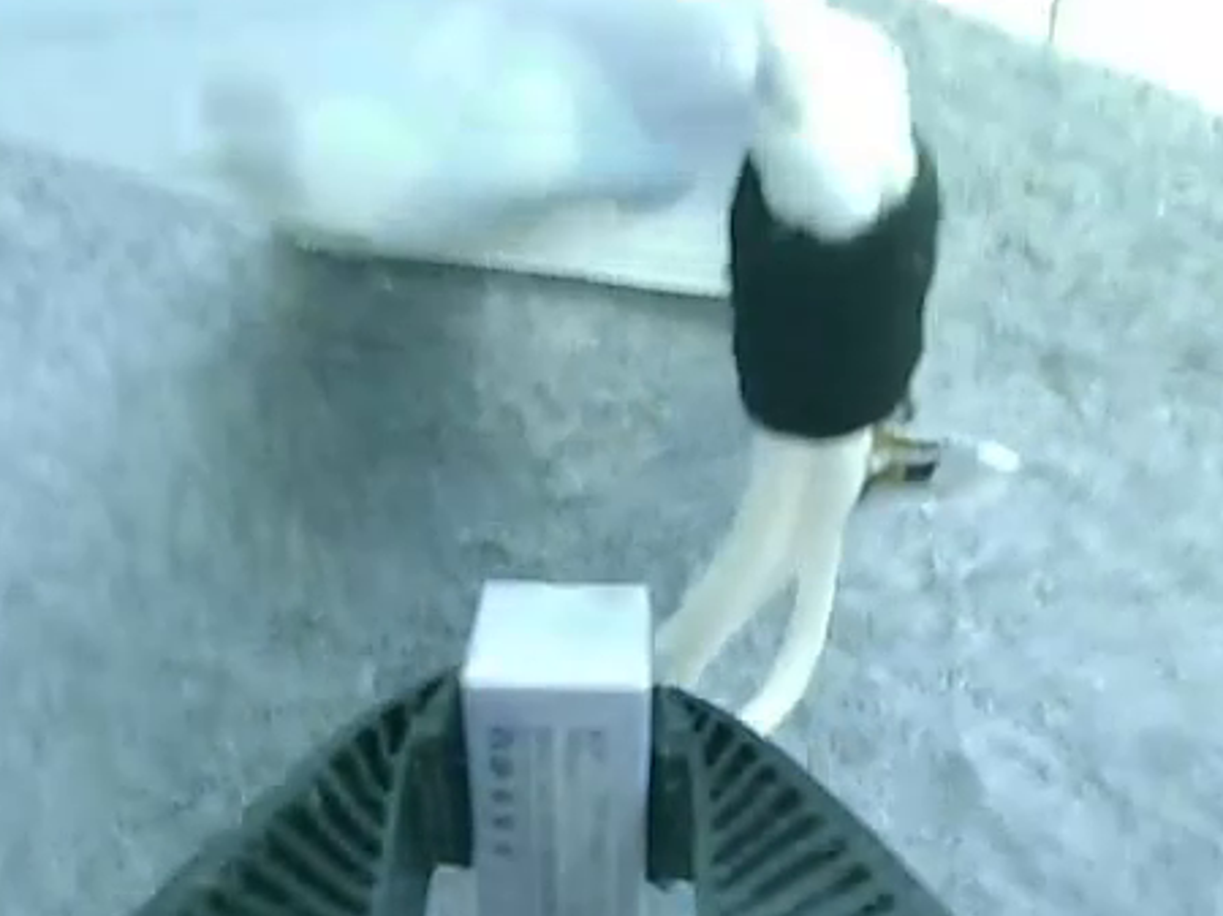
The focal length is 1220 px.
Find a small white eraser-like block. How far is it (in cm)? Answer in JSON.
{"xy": [555, 672], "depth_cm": 12.0}
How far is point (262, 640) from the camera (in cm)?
24.9
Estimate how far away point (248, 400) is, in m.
0.270
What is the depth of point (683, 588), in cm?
24.5
